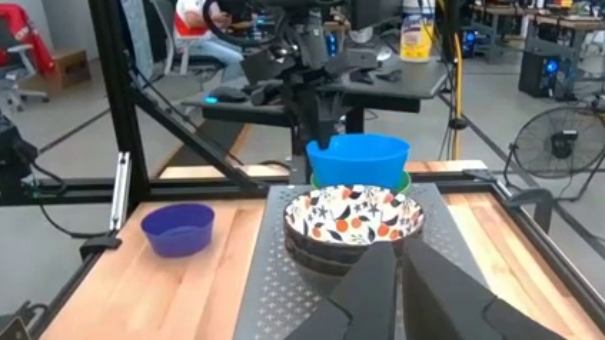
Report the depth value at the spot at (x=525, y=130). Give it in cm.
Roughly 276.0 cm
The spot at (x=106, y=193) from the spot at (x=85, y=65), distance, in cm?
Roughly 519.1 cm
What's the camera's distance to the spot at (x=106, y=193), in cm?
Roughly 97.1 cm
Depth reading at the spot at (x=589, y=242), in cm?
Roughly 226.3 cm
What depth would a depth sensor at the camera report for the spot at (x=85, y=65), in cm?
Roughly 557.4 cm
Let me know the depth of the spot at (x=406, y=105). Give it in cm.
Roughly 119.0 cm
